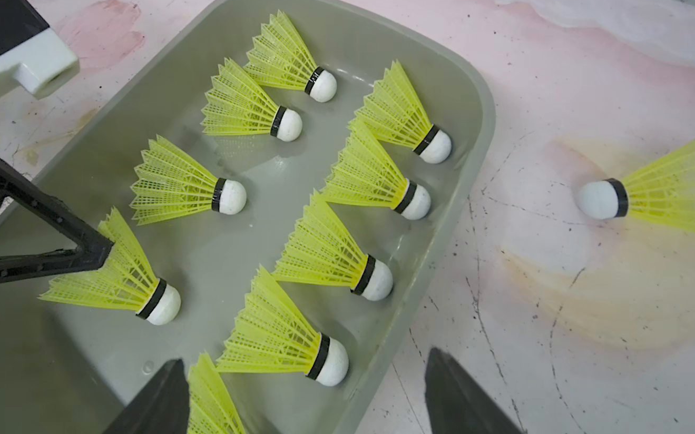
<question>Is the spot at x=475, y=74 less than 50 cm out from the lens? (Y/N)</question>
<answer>Y</answer>
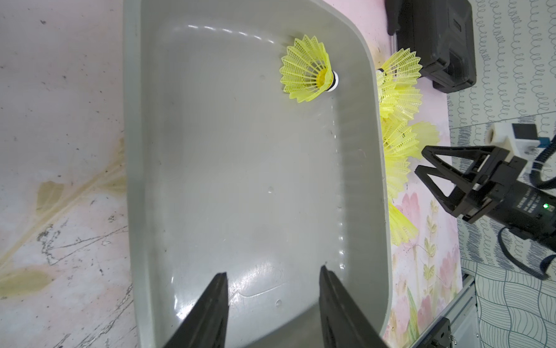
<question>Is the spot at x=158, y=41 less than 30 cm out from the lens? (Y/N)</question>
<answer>Y</answer>
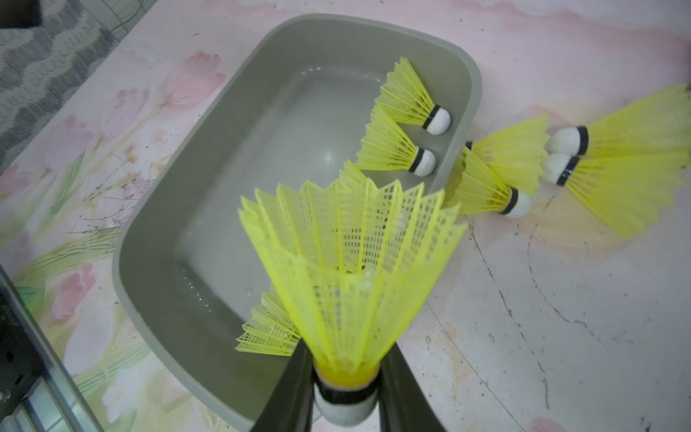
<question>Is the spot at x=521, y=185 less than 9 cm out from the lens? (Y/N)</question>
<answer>N</answer>
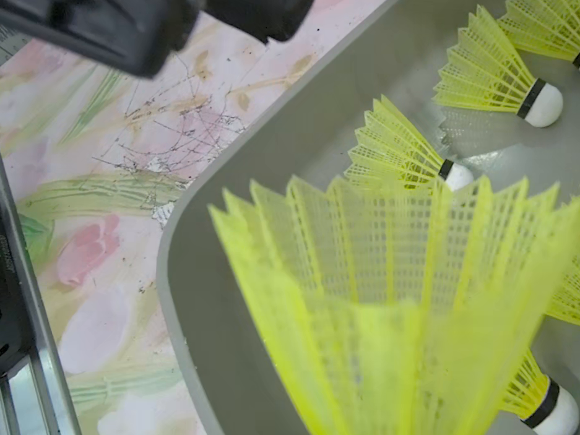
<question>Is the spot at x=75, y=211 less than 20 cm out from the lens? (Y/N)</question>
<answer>N</answer>
